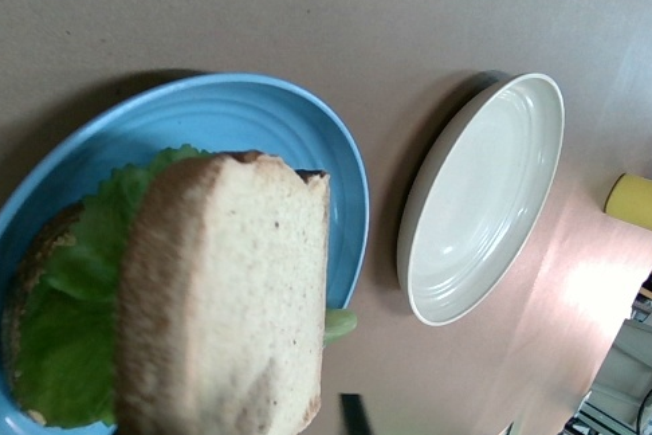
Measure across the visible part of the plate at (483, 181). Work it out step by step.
True size ≈ 19.4 cm
Opposite edges: (417, 317), (538, 74)
Size in the image = √((538 - 417)² + (317 - 74)²) = 271 px
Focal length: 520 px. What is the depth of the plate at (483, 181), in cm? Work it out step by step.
Distance = focal length × true size / size in the image = 520 × 19.4 / 271 = 37.2 cm
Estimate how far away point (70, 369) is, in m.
0.17
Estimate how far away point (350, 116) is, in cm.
28.3
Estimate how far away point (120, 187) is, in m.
0.18
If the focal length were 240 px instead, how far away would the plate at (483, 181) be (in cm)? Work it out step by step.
Distance = focal length × true size / size in the image = 240 × 19.4 / 271 = 17.2 cm
